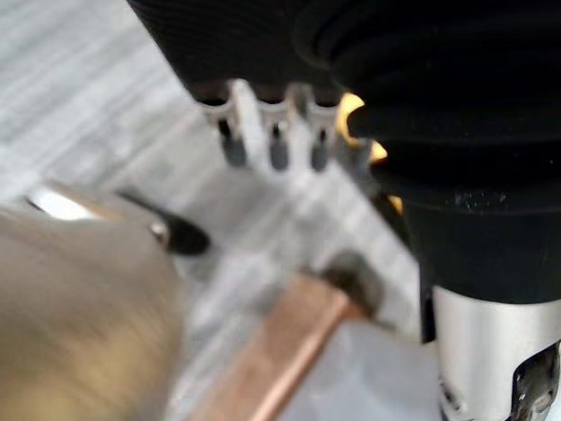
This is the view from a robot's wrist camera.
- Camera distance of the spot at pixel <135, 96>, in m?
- about 0.541 m
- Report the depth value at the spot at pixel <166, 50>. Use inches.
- about 3.4 in
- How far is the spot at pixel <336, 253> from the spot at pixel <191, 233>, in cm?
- about 35.3 cm
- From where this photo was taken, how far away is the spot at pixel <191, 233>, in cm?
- about 56.5 cm
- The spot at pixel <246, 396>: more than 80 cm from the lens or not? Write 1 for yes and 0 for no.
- 0
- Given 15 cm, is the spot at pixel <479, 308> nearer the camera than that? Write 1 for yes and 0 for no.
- 1
